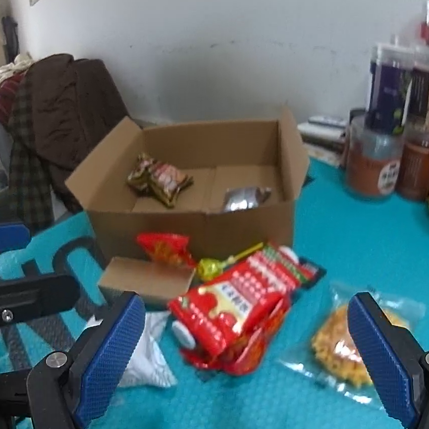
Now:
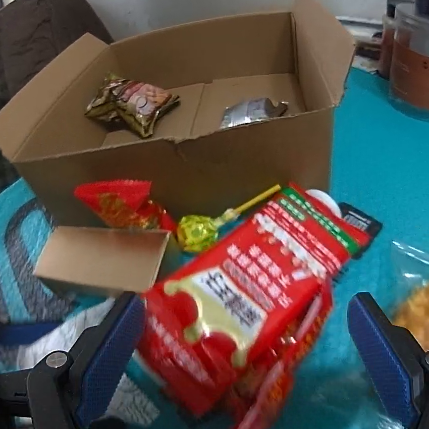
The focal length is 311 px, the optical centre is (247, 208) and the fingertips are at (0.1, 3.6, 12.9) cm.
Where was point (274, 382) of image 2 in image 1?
[256, 339]
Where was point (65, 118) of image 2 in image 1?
[114, 183]
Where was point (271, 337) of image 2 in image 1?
[255, 319]
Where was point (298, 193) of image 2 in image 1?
[273, 248]
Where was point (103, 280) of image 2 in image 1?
[153, 291]
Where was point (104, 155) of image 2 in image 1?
[156, 216]
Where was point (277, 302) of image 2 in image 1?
[258, 301]
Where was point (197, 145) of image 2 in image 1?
[216, 218]
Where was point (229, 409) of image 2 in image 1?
[232, 352]
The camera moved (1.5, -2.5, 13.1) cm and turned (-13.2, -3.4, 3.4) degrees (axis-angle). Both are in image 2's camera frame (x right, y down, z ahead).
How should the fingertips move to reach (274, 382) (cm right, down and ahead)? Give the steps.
Same point in image 1: (256, 339)
Lens distortion: large, but it mostly cancels out here
Corrected for the turn = (256, 339) rotated by (13.2, 3.4, -3.4) degrees = (279, 260)
Parallax in y = 260 − 382 = -122 px
Pixels from centre = 260 − 208 = 52 px
Depth = (focal length × move down − pixels from centre × move ahead) / parallax = (311 × (-2.5) − 52 × 13.1) / (-122) = (-777.5 − 681.2) / (-122) = -1458.7 / (-122) = 12.0 cm
Right of the camera ≈ 1.2 cm
Down from the camera ≈ 7.5 cm
From the fingertips = (right, down, depth) − fingertips = (1.2, 7.5, 12.0) − (0.1, 3.6, 12.9) = (1.1, 3.9, -0.9) cm
Would the fingertips close on that exact spot? no
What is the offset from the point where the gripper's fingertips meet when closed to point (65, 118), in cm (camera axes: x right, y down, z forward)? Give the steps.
Same point in image 1: (114, 183)
Lens distortion: too large to triangulate
Depth ≈ 25.2 cm
Right of the camera ≈ -17.4 cm
Down from the camera ≈ -8.7 cm
From the fingertips = (right, down, depth) − fingertips = (-17.4, -8.7, 25.2) − (0.1, 3.6, 12.9) = (-17.5, -12.3, 12.3) cm
Would the fingertips close on that exact spot? no
